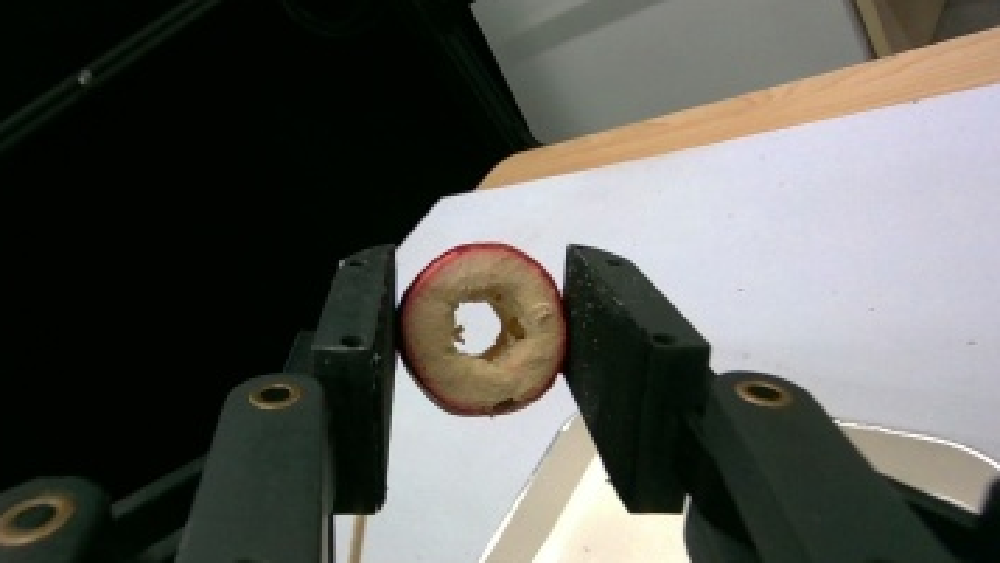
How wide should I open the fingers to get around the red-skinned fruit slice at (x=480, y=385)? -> 0.9 inches
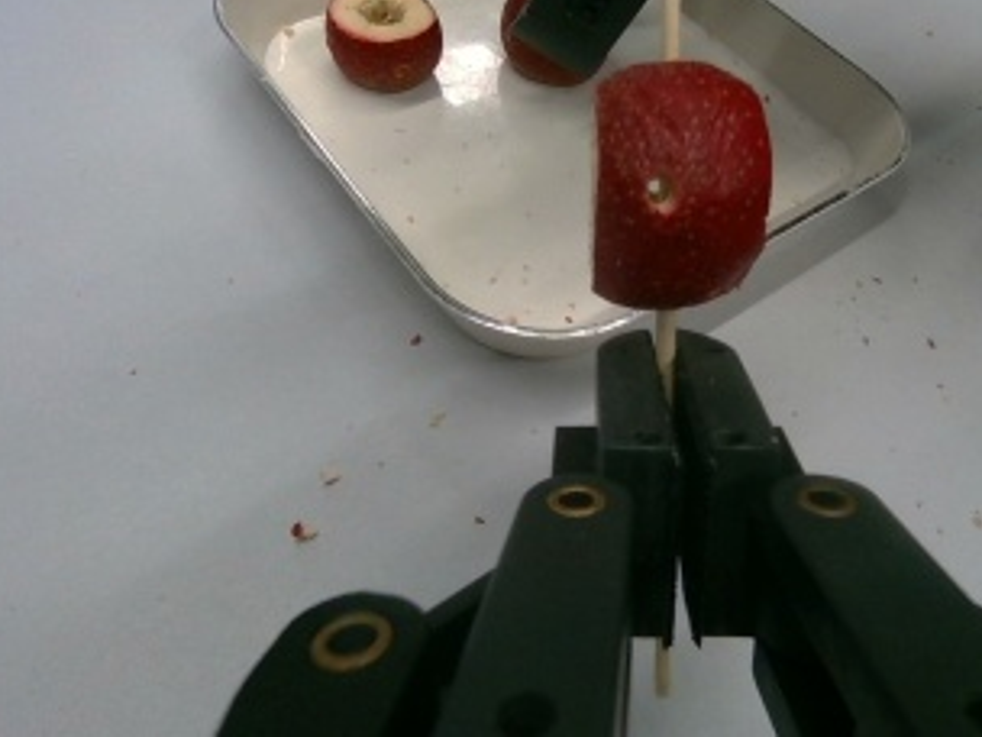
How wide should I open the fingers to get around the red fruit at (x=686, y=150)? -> 0.8 inches
